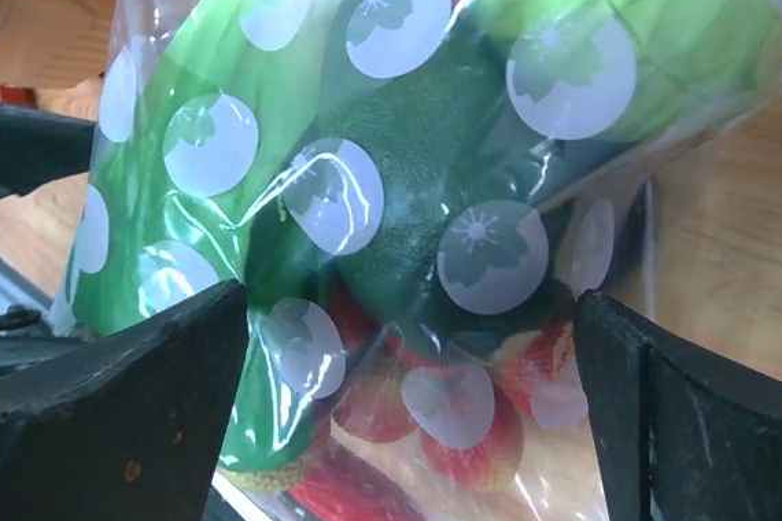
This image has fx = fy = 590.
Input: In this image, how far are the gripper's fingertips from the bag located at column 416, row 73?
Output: About 5.6 cm from the bag located at column 416, row 73.
